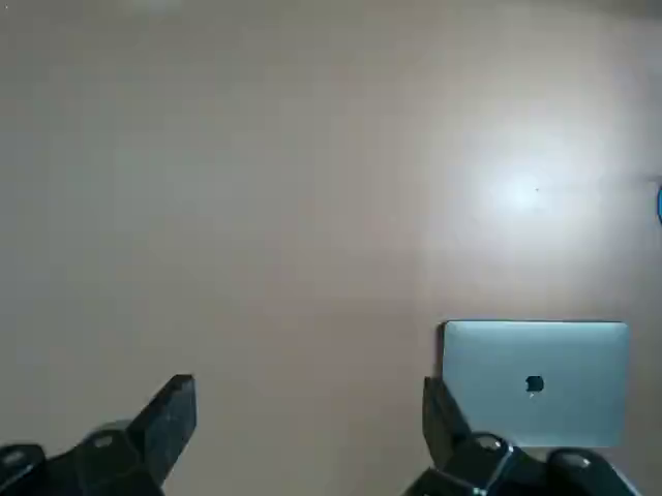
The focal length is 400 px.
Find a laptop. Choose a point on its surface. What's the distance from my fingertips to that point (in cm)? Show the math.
Where the fingertips would meet: at (311, 383), depth ≈ 15.6 cm
Laptop: at (532, 382), depth ≈ 64.1 cm
Ahead = object depth - fingertip depth = 64.1 - 15.6 = 48.5 cm
Right of the fingertips ≈ 32.9 cm
Down from the fingertips ≈ 15.7 cm
Total distance = √(ahead² + right² + down²) = √(48.5² + 32.9² + 15.7²) = 60.7 cm
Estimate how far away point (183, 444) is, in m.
0.134
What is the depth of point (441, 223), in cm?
62.6
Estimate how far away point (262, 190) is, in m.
0.614
